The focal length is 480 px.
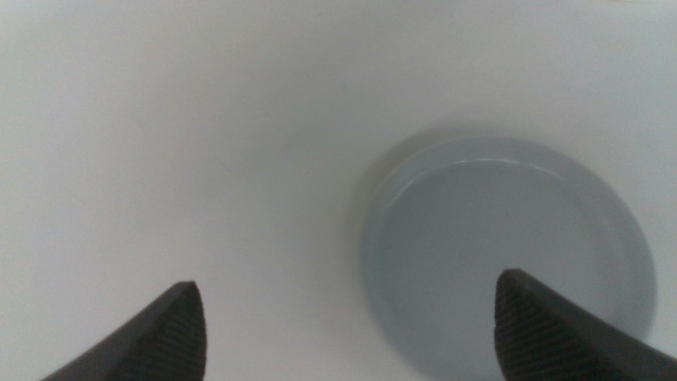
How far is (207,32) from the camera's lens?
0.433 metres

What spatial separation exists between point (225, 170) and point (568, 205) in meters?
0.247

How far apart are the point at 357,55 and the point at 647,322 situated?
293 mm

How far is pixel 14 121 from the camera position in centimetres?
39.4

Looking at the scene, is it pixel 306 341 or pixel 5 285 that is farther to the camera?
pixel 5 285

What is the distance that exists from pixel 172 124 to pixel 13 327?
18.0 centimetres

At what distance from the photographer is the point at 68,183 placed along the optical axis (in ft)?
1.201

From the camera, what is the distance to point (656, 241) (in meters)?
0.324

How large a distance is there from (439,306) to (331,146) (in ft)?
0.482

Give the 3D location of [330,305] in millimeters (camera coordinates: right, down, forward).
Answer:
(-9, 74, 313)

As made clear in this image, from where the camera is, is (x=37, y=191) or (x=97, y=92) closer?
(x=37, y=191)

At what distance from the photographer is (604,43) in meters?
0.412

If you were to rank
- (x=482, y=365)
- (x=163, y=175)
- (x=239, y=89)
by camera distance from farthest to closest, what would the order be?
(x=239, y=89) → (x=163, y=175) → (x=482, y=365)

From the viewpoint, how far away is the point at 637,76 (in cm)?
39.5

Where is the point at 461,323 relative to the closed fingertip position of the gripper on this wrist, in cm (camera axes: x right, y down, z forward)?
(6.9, 5.2, 17.8)

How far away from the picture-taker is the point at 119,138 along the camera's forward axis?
1.251 ft

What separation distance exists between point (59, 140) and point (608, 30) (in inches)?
18.44

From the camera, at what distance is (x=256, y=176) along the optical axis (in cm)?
36.0

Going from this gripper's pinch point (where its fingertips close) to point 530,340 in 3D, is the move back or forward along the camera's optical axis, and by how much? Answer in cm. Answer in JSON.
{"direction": "back", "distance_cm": 1.9}

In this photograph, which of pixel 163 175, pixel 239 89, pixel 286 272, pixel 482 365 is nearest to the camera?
pixel 482 365

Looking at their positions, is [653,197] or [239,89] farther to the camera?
[239,89]

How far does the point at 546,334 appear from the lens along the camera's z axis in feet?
0.307

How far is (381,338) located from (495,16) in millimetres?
303

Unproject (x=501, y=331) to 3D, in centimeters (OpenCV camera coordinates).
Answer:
(3.8, 3.3, 11.5)

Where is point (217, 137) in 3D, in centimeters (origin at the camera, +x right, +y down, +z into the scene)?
(-10.0, -4.4, 37.8)

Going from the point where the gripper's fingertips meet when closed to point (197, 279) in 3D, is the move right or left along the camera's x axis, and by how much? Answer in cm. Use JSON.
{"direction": "left", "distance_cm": 10.4}

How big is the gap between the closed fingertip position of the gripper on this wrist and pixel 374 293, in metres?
0.190
